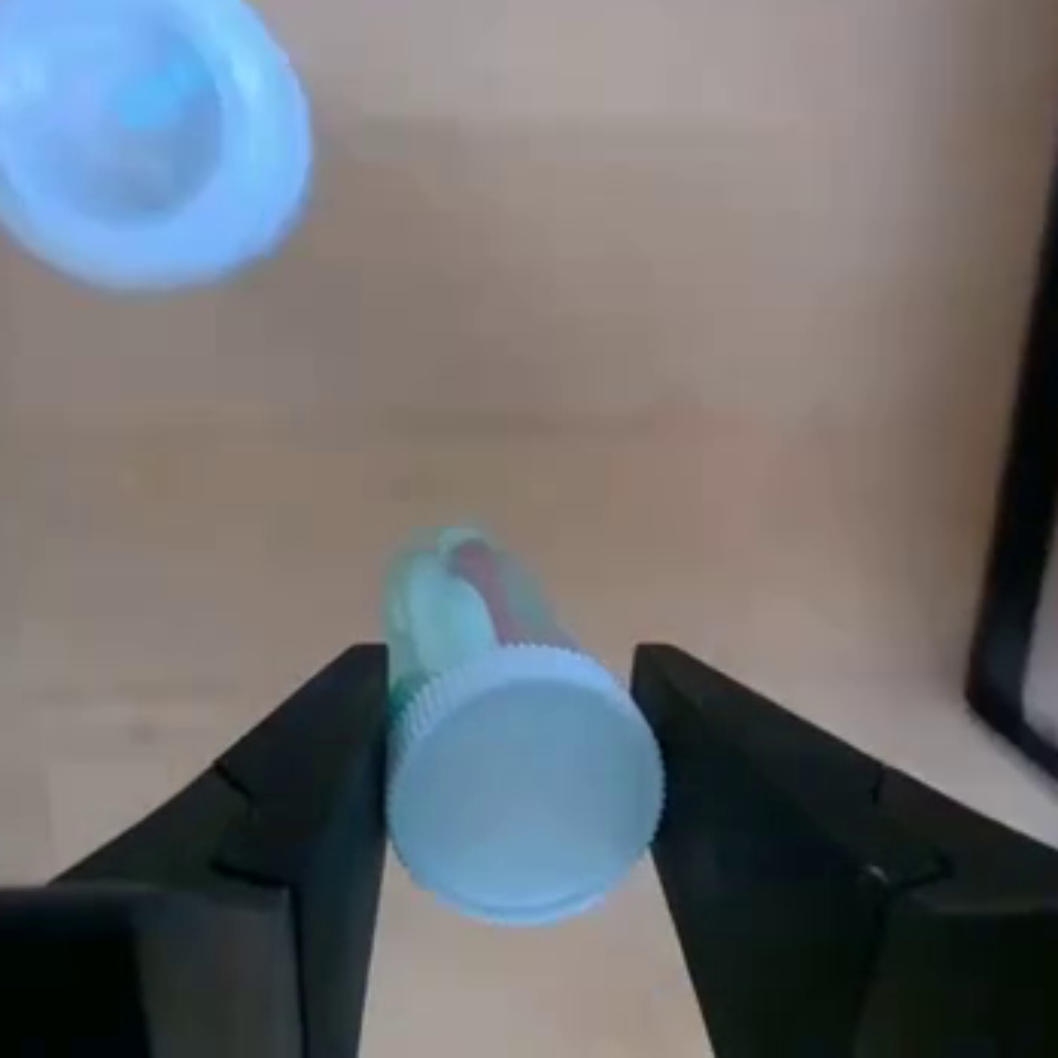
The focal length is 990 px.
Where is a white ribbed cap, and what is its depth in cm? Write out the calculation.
Position in the image: (527, 785)
Edge pixels: (524, 646), (524, 922)
Apparent span = 922 - 646 = 276 px
Real span ≈ 2.7 cm
Distance = focal length * real span / apparent span = 990 * 2.7 / 276 = 9.7 cm
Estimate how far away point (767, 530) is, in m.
0.175
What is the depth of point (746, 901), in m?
0.074
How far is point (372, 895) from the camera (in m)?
0.091
